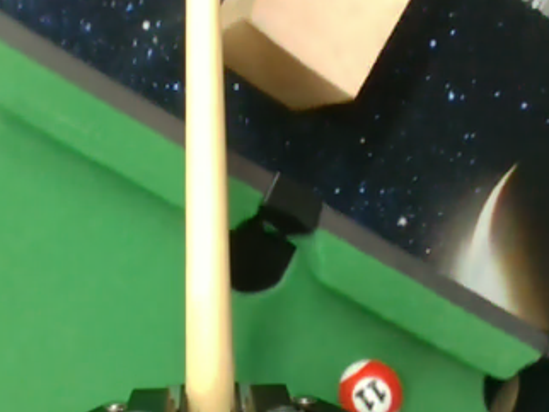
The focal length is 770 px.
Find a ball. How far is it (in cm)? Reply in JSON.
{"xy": [372, 389], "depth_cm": 29.8}
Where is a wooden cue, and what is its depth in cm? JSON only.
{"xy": [208, 322], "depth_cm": 17.0}
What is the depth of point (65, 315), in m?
0.28
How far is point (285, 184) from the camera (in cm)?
29.2
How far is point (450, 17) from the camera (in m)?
0.40
